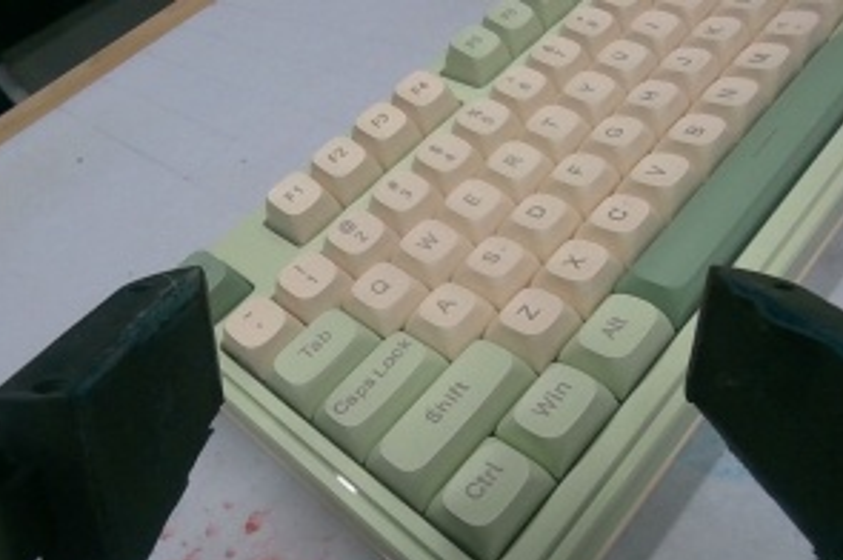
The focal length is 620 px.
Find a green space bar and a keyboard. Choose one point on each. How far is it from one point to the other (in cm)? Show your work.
Green space bar: at (710, 230), depth ≈ 15.2 cm
Keyboard: at (627, 144), depth ≈ 17.4 cm
Offset across the image ≈ 3.1 cm
Depth offset = 17.4 - 15.2 = 2.2 cm
Straight-line distance = √(offset across the image² + depth offset²) = √(3.1² + 2.2²) = 3.8 cm
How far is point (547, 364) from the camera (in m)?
0.144
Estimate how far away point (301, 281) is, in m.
0.167
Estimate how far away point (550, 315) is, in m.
0.145
